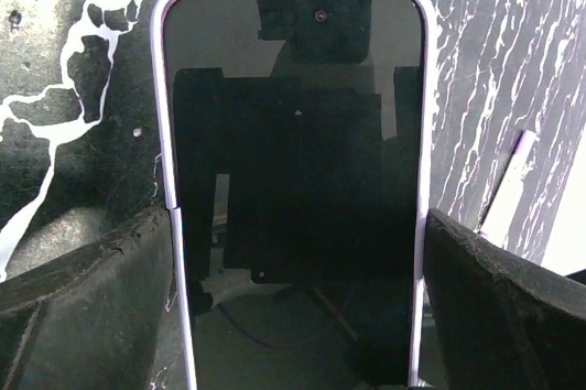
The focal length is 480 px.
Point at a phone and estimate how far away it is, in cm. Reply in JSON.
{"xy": [295, 55], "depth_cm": 12.6}
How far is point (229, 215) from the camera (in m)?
0.137
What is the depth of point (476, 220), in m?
0.437
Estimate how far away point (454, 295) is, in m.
0.112
